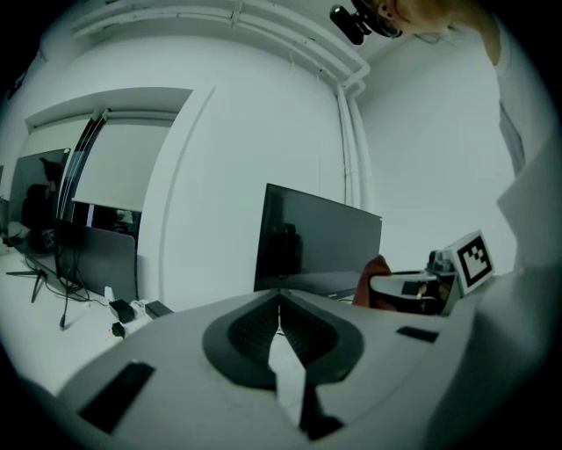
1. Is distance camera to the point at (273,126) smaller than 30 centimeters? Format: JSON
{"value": false}
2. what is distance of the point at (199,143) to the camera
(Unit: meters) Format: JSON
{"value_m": 0.493}
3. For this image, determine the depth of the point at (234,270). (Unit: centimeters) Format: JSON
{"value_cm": 53.3}
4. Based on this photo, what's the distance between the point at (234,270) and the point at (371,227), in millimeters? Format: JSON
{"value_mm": 644}
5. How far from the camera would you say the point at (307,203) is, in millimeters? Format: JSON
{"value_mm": 414}
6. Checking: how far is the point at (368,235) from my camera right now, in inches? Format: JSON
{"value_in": 21.2}
